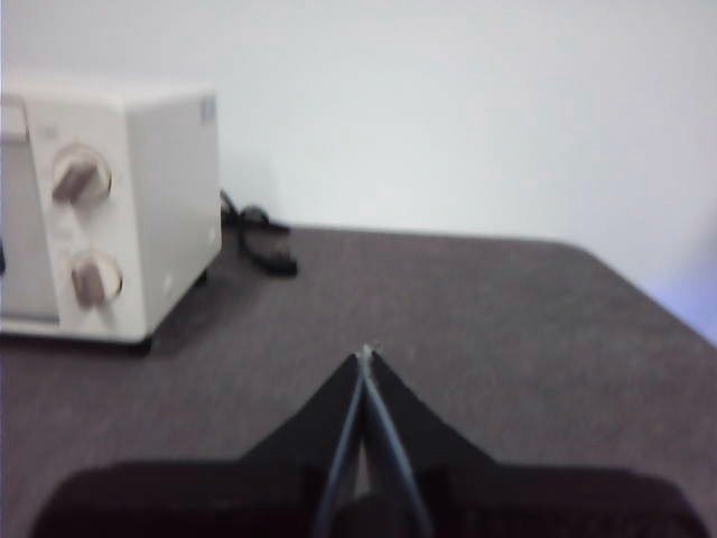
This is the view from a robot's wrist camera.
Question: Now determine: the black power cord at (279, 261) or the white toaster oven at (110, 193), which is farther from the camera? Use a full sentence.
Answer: Between the black power cord at (279, 261) and the white toaster oven at (110, 193), the more distant from the lens is the black power cord.

